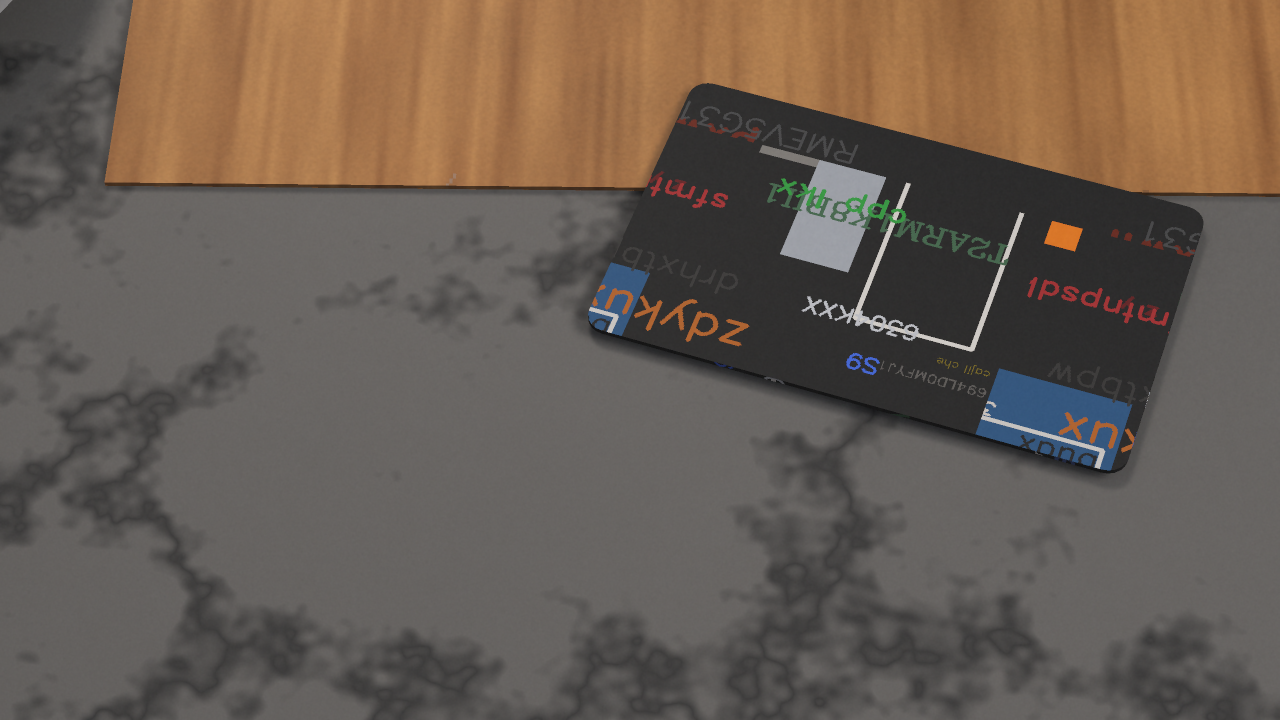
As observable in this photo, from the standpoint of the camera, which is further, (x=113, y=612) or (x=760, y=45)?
(x=760, y=45)

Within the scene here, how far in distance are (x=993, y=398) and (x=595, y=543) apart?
0.214 feet

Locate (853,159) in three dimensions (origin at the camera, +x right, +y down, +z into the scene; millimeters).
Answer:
(34, -32, 512)

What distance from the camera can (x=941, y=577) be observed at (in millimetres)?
466

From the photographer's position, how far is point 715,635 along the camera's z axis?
0.46 metres

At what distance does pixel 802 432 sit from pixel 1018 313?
40 millimetres

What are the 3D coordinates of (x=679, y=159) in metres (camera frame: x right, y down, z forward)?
(0.006, -0.032, 0.513)

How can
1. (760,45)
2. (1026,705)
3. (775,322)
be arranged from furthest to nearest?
(760,45)
(775,322)
(1026,705)

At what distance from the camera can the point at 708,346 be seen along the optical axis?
1.607ft

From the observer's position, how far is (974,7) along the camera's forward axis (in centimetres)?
53.3

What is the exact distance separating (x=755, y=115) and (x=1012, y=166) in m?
0.04

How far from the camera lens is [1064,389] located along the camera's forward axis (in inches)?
19.07

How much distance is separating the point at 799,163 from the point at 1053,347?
0.05m

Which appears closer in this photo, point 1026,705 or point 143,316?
point 1026,705

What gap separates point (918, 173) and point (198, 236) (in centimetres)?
11.5

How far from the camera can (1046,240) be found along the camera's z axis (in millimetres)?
502

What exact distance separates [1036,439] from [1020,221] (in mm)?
42

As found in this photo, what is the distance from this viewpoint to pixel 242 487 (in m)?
0.48

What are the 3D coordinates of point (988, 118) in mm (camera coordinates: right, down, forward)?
(57, -39, 518)

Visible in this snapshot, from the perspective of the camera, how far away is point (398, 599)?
1.525 ft

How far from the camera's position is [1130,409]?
482 mm

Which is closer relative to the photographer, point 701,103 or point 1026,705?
point 1026,705

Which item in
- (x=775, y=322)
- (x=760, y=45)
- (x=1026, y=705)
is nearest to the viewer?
(x=1026, y=705)
